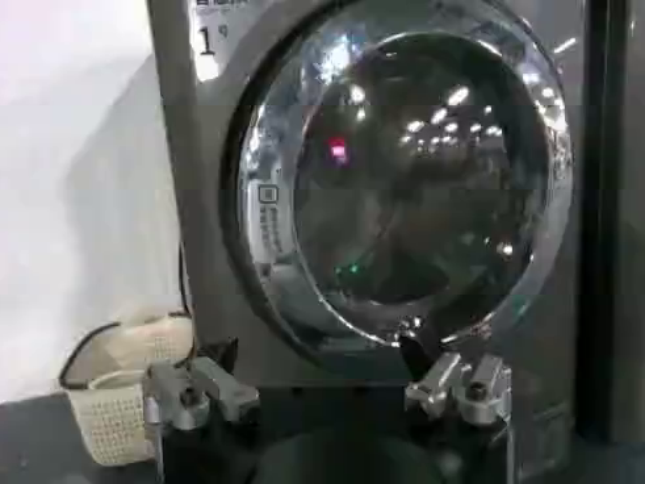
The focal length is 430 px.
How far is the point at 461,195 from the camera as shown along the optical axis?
677mm

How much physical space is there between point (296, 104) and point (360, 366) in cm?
36.1

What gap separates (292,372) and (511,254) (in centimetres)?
38.3

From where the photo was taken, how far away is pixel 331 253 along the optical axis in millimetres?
637

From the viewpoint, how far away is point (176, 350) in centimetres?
111.8

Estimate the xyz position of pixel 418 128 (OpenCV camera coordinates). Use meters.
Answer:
(0.139, -0.166, 0.642)

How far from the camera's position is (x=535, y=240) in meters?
0.68

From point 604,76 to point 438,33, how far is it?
33.6 centimetres

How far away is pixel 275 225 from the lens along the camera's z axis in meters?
0.54

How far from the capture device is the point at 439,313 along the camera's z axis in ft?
2.23

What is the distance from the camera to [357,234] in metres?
0.65

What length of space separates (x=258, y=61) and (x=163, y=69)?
0.12m

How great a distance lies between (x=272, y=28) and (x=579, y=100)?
20.30 inches

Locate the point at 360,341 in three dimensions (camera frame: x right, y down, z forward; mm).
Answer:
(52, 137, 601)

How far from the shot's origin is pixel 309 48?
531 mm

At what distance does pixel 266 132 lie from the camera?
1.728ft

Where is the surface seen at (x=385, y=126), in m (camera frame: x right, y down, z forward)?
(0.090, -0.165, 0.628)

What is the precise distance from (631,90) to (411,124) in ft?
1.24
